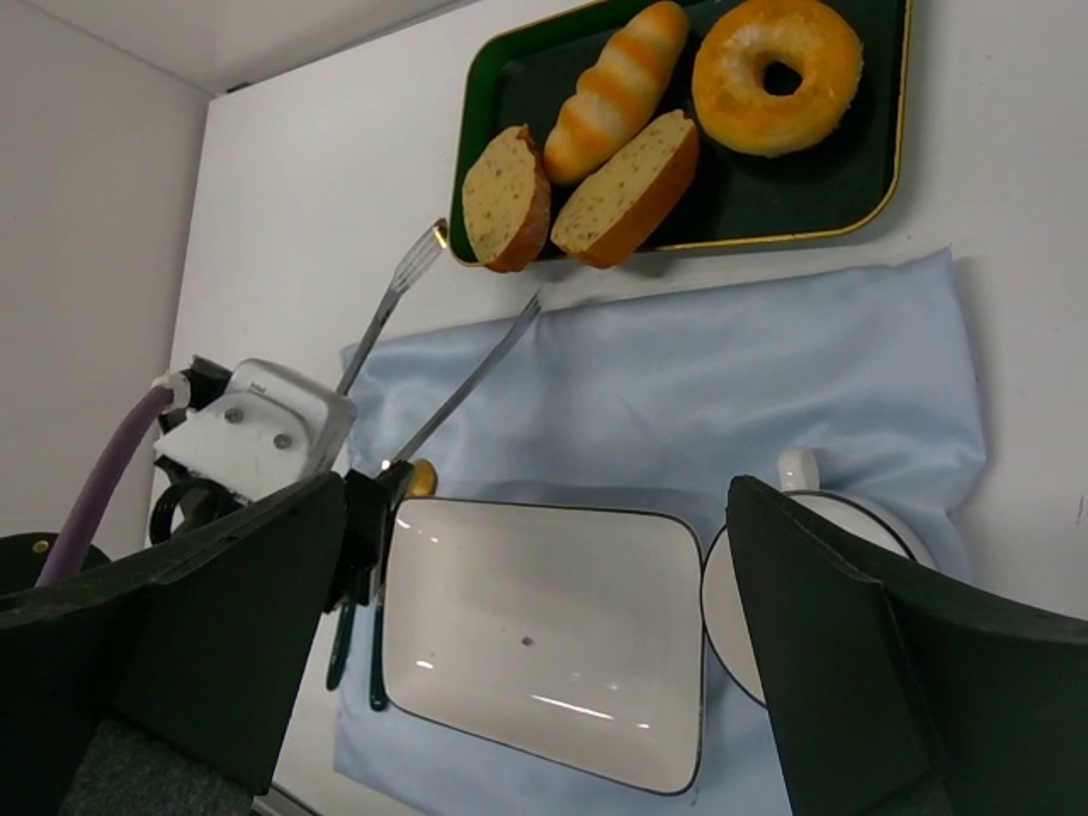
Pushing the dark green tray seen at (825, 191) from its right side in the image, would it travel toward the middle or the edge of the photo?
the middle
Suppose a toy car drives from the doughnut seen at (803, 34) straight to the photo's left side. Does it have to cross the middle of the photo?
yes
Assuming x increases rightward, does the doughnut have a smaller x-coordinate than the image's centre pixel?
no
